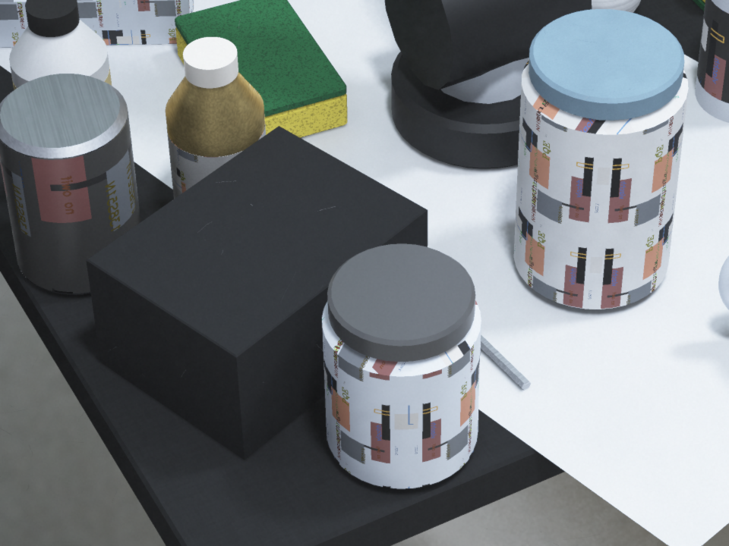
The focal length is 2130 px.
How much more distant from the viewpoint is the point at x=694, y=136 than the jar seen at x=599, y=158? No need to be exact.
8 in.
In this picture, how far from the camera is the can seen at x=66, y=176? No need to be exact.
46 in.
How far is the point at x=331, y=356 from where the picture was taken? No need to be exact.
42 in.
Checking: how far is the point at x=250, y=117 from my camera right now? No need to be exact.
47 in.
What distance separates the point at x=250, y=117 from the can seen at x=66, y=176? No need to be exact.
4 in.
Are the camera and the point at x=115, y=315 separated by more than 22 in? Return a boolean.
True
